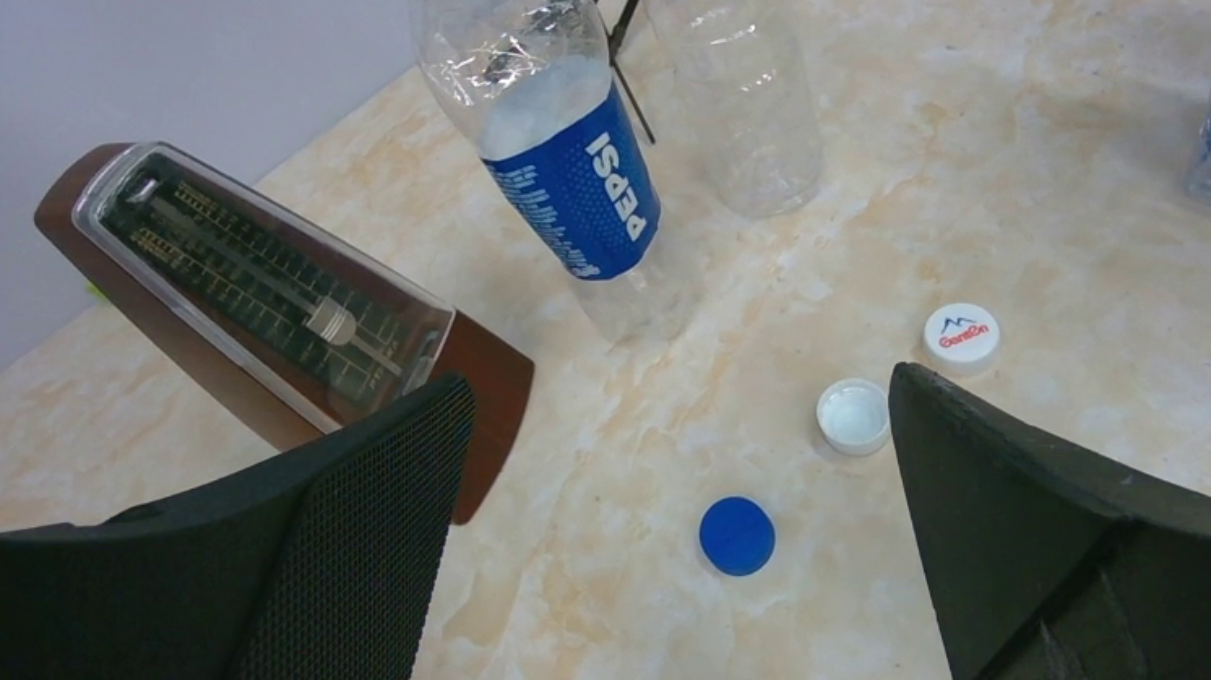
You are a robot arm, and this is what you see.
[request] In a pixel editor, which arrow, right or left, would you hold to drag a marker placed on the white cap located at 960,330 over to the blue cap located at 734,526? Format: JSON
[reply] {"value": "left"}
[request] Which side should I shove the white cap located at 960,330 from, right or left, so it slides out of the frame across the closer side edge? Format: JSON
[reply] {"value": "left"}
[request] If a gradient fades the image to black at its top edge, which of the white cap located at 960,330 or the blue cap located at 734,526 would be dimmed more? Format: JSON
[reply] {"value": "the white cap"}
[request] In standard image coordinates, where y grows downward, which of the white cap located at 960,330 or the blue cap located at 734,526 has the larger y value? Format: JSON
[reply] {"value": "the blue cap"}
